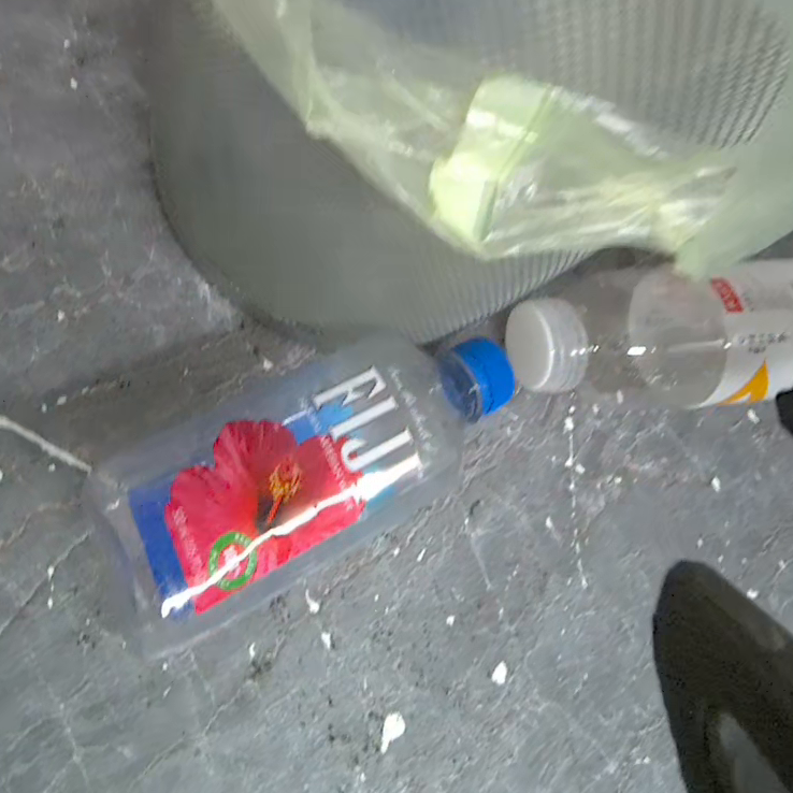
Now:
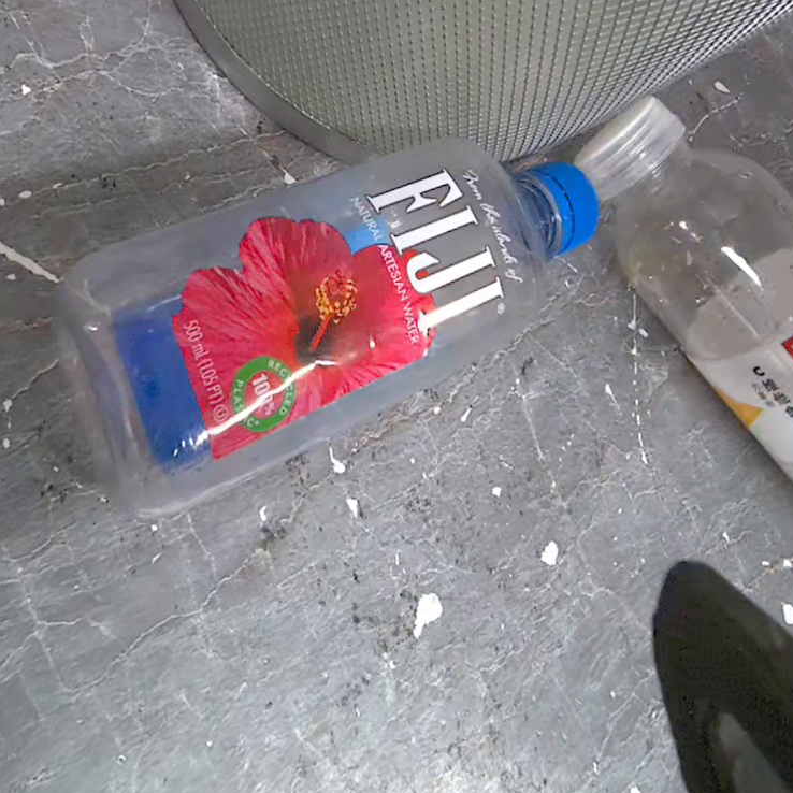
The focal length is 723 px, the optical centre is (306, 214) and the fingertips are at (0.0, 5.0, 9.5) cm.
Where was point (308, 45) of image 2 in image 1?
[271, 267]
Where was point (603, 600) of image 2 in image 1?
[549, 713]
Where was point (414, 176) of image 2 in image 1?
[347, 375]
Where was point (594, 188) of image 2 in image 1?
[509, 361]
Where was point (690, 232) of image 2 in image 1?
[636, 349]
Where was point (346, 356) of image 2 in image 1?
[294, 526]
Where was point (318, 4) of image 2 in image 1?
[274, 239]
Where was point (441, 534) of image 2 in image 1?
[403, 660]
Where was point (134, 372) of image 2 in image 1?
[141, 544]
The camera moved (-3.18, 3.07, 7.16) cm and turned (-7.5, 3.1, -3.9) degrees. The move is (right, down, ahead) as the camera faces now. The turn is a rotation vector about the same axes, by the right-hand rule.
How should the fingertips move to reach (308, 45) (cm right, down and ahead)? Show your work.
Same point in image 1: (271, 267)
Lens distortion: small, but non-square pixels can throw off triangulation
Estimated depth ≈ 23.3 cm
Right of the camera ≈ 0.1 cm
Down from the camera ≈ -5.1 cm
From the fingertips = (right, down, depth) - fingertips = (0.1, -5.1, 23.3) - (0.0, 5.0, 9.5) = (0.1, -10.1, 13.8) cm
Between the fingers? no
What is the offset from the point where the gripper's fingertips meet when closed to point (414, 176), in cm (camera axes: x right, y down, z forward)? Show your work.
Same point in image 1: (347, 375)
Lens distortion: small
With the camera's turn undone = (347, 375) rotated by (7.5, -3.1, 3.9) degrees = (300, 279)
Shift in x = 300 - 414 = -114 px
Pixels from centre = 300 - 306 = -6 px
Depth = (focal length · move right - pixels from centre · move ahead) / shift = (723 · (-3.18) - (-6) · 7.16) / (-114) = (-2299.14 - (-42.96)) / (-114) = -2256.18 / (-114) = 19.8 cm
Right of the camera = (x - centre x) · depth / focal length = (414 - 306) · 19.8 / 723 = 3.0 cm
Down from the camera = (y - centre y) · depth / focal length = (176 - 214) · 19.8 / 723 = -1.0 cm
From the fingertips = (right, down, depth) - fingertips = (3.0, -1.0, 19.8) - (0.0, 5.0, 9.5) = (3.0, -6.0, 10.3) cm
Between the fingers? no
